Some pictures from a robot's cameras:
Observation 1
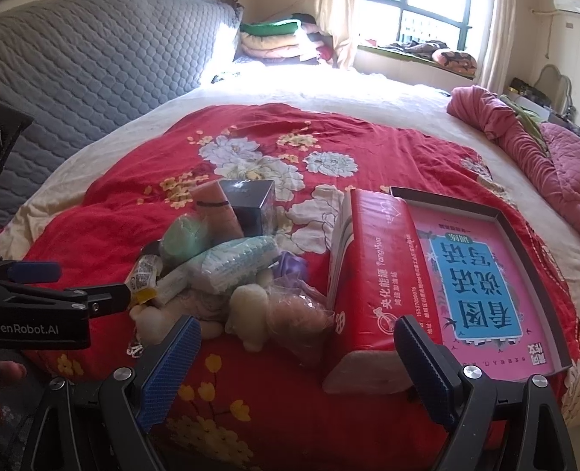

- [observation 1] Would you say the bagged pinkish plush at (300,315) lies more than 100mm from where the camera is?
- yes
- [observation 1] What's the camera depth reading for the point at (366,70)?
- 2375mm
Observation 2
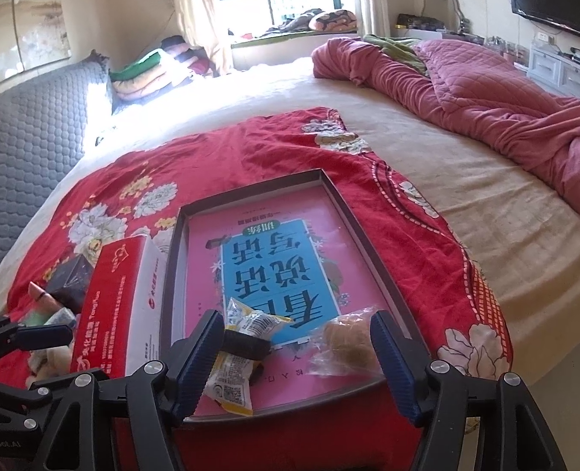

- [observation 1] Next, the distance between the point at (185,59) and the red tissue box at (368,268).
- 1311mm
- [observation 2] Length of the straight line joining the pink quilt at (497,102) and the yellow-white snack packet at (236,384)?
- 749mm
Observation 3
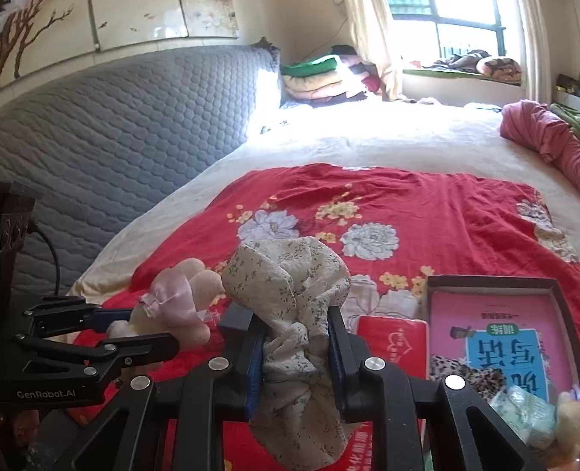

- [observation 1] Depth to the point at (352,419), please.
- 176mm
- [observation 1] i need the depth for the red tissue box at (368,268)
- 186mm
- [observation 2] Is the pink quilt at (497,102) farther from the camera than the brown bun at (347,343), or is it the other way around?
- the pink quilt
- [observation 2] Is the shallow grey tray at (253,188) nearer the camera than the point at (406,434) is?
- no
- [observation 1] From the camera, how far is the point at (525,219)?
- 404mm
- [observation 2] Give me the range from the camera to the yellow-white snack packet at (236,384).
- 181mm
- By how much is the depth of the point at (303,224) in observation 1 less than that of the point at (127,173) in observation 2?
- 234mm
